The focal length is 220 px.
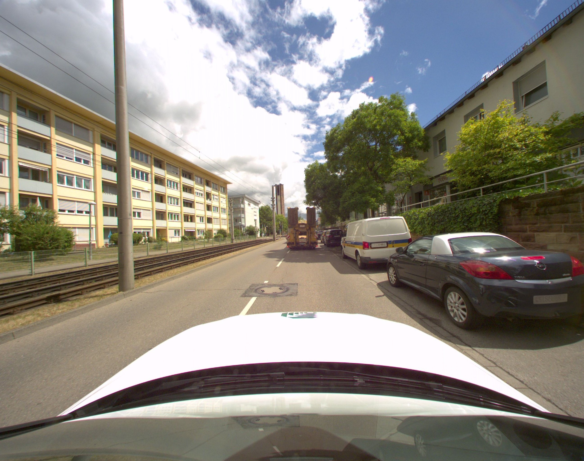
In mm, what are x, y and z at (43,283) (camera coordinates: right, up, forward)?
(-9503, -2001, 8230)

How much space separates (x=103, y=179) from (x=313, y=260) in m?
27.1

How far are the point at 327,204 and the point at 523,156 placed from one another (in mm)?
9669

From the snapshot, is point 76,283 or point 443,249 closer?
point 443,249

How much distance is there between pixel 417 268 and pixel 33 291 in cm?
1083

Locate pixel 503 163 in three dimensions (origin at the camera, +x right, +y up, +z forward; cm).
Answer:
(526, 163, 554)

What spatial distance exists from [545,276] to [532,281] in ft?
0.93

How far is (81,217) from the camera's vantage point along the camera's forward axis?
22390 mm

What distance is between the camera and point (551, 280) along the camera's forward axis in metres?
2.79

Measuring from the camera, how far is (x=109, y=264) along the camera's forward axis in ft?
46.2

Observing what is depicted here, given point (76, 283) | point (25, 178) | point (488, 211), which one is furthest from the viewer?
point (25, 178)

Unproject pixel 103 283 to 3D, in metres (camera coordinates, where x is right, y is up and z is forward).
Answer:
(-6.55, -1.82, 7.42)

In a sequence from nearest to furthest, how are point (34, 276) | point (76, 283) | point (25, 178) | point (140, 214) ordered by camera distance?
point (76, 283) → point (34, 276) → point (25, 178) → point (140, 214)

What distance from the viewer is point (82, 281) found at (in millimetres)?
8233

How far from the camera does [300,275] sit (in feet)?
25.2

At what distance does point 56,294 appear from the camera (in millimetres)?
5957

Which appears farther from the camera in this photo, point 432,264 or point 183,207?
point 183,207

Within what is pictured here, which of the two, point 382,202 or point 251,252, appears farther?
point 251,252

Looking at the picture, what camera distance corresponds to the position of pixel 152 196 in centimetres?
3154

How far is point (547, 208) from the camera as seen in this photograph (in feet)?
14.1

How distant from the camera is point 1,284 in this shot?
878 centimetres

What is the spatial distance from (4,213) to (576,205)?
2675 centimetres

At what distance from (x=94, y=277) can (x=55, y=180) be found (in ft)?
63.5
